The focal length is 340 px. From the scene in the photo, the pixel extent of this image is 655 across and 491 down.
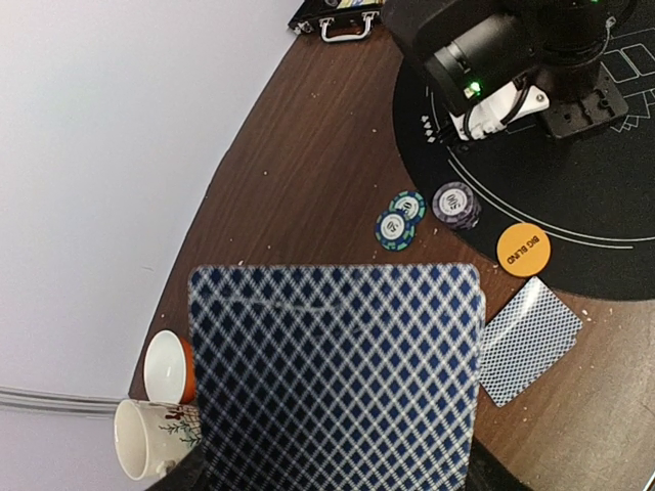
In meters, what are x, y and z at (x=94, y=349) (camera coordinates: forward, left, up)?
(0.512, 0.449, -0.174)

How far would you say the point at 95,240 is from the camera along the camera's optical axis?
1.525 ft

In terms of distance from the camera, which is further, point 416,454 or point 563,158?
point 563,158

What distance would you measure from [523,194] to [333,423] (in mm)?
297

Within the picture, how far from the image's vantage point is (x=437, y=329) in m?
0.06

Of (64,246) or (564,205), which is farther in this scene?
(64,246)

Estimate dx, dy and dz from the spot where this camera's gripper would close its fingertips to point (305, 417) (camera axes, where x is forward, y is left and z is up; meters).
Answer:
(-0.032, 0.007, 0.021)

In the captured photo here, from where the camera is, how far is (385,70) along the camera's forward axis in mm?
426

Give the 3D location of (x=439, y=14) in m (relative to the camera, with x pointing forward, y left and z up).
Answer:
(0.119, -0.044, 0.104)

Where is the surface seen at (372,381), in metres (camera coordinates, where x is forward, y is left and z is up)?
(0.061, -0.006, -0.023)

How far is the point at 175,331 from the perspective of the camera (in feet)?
1.70

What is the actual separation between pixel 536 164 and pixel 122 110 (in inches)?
21.83

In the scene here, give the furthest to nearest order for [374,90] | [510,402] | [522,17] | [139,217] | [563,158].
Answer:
1. [139,217]
2. [374,90]
3. [563,158]
4. [510,402]
5. [522,17]

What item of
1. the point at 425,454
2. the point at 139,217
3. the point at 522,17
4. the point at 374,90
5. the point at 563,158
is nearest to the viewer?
the point at 425,454

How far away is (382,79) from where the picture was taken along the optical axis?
42.4cm

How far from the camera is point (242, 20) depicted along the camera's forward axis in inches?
19.71

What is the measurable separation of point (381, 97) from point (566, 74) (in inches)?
11.07

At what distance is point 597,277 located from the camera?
0.756ft

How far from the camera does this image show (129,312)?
0.55m

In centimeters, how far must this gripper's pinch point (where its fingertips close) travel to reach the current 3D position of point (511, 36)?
17.6

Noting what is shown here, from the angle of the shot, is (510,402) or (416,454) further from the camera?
(510,402)

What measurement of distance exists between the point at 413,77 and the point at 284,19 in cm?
34.7

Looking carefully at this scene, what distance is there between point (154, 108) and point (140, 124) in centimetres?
3.3

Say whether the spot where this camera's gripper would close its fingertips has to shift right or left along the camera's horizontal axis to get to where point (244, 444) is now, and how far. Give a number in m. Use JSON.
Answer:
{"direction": "left", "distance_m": 0.020}

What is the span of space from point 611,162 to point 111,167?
642 mm

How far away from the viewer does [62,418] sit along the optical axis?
17.76 inches

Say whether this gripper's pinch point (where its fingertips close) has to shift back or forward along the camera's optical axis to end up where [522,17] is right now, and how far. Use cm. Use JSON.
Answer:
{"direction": "forward", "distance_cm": 2.4}
